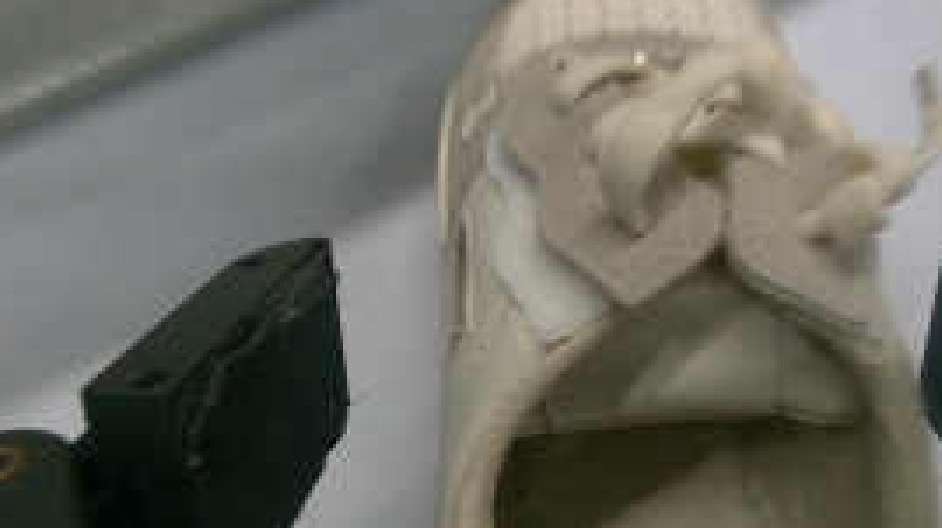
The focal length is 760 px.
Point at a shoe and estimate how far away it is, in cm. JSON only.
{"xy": [688, 526], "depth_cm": 14.3}
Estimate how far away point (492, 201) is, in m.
0.112
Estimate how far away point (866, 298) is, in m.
0.090
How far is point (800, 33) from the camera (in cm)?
19.0
